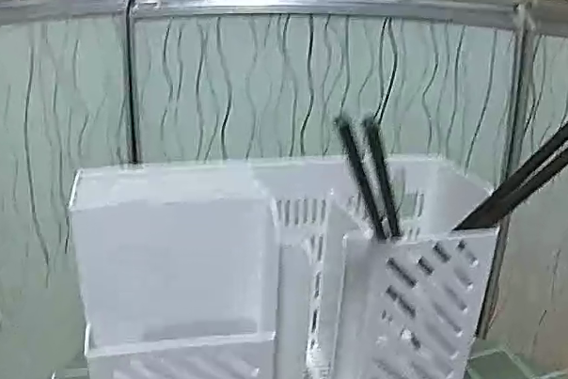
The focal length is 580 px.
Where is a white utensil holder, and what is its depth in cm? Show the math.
Location: (255, 323)
Opposite edges: (87, 326), (483, 300)
Size in the image = √((483 - 87)² + (326 - 300)²) = 397 px
True size ≈ 23.7 cm
Distance from the camera = focal length · true size / size in the image = 580 · 23.7 / 397 = 34.6 cm
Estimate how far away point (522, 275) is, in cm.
71.3
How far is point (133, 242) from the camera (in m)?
0.296
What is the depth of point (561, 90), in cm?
60.8
